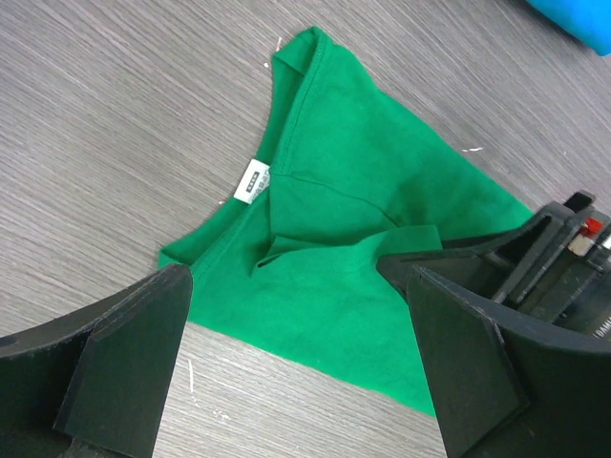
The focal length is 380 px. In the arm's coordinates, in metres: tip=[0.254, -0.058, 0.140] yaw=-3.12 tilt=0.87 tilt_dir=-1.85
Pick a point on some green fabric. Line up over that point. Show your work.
Green fabric: at (368, 185)
Going straight down, the gripper lands at: (241, 248)
Error right in the picture ~ 0.098 m
Error up in the picture ~ 0.046 m
Picture right, in the arm's axes = (cos(yaw), sin(yaw)) = (cos(-3.12), sin(-3.12)) = (-1.000, -0.022)
Picture up, in the arm's axes = (-sin(yaw), cos(yaw)) = (0.022, -1.000)
Move = error right * picture right + error up * picture up = 0.098 * (-1.000, -0.022) + 0.046 * (0.022, -1.000) = (-0.097, -0.048) m
New position = tip + move = (0.254, -0.058) + (-0.097, -0.048) = (0.157, -0.106) m
Length of the move = sqrt((-0.097)**2 + (-0.048)**2) = 0.108 m
Lined up to begin with (within 0.02 m)? 0.108 >= 0.02, so no
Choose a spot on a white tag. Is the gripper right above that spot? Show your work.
White tag: at (255, 180)
Going straight down, the gripper lands at: (241, 248)
Error right in the picture ~ 0.011 m
Error up in the picture ~ 0.048 m
Picture right, in the arm's axes = (cos(yaw), sin(yaw)) = (cos(-3.12), sin(-3.12)) = (-1.000, -0.022)
Picture up, in the arm's axes = (-sin(yaw), cos(yaw)) = (0.022, -1.000)
Move = error right * picture right + error up * picture up = 0.011 * (-1.000, -0.022) + 0.048 * (0.022, -1.000) = (-0.010, -0.048) m
New position = tip + move = (0.254, -0.058) + (-0.010, -0.048) = (0.244, -0.106) m
Length of the move = sqrt((-0.010)**2 + (-0.048)**2) = 0.049 m
Lined up (within 0.02 m)? 0.049 >= 0.02, so no
